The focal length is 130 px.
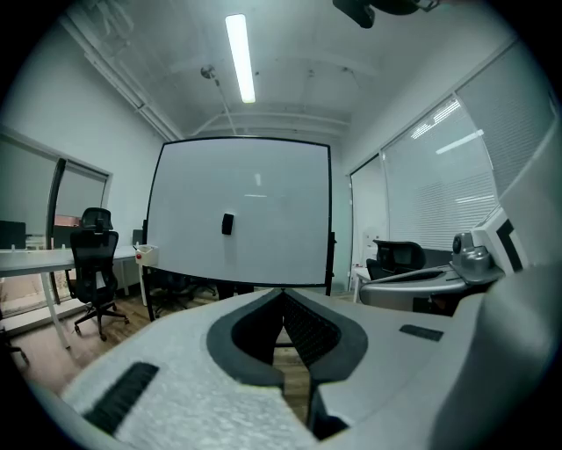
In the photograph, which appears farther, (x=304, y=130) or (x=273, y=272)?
(x=304, y=130)

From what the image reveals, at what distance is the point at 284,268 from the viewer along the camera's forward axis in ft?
2.267

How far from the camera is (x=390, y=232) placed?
1478mm

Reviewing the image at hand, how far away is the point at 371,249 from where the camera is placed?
1840 mm

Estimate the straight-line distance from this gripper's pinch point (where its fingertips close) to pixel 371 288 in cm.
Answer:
8.7

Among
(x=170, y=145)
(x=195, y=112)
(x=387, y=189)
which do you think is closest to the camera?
(x=170, y=145)

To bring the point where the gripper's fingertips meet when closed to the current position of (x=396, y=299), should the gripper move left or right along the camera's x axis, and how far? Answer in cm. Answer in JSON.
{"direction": "right", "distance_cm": 9.5}

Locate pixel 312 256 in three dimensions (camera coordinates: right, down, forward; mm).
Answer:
(168, 175, 706)

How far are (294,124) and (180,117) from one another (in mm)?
2357

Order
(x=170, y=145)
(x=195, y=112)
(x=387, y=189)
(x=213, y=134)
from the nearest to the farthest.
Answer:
(x=170, y=145)
(x=387, y=189)
(x=195, y=112)
(x=213, y=134)

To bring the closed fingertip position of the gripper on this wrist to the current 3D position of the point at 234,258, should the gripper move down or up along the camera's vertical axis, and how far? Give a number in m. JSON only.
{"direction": "down", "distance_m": 0.130}

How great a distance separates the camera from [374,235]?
180.5cm

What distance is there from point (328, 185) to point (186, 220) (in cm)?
84.1

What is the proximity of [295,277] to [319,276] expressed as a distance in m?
0.136

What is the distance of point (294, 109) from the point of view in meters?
2.156

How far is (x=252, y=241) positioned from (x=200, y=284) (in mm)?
2344

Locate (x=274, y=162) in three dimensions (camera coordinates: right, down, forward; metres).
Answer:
(-0.041, -0.356, 0.716)

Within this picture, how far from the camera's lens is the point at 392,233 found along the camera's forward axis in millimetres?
1456

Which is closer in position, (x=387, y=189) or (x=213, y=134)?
(x=387, y=189)

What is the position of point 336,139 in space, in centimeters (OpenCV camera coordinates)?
(126.0, -194.5, 259.9)

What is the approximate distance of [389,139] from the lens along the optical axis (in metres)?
1.292

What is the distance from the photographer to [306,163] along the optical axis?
731 millimetres

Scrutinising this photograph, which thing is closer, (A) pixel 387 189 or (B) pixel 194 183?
(B) pixel 194 183

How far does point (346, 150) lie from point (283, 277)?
285.6cm

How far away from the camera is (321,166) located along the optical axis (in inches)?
29.03

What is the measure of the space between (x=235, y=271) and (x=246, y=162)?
60.9cm

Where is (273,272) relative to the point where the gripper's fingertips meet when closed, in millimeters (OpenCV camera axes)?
(-51, 207, 574)
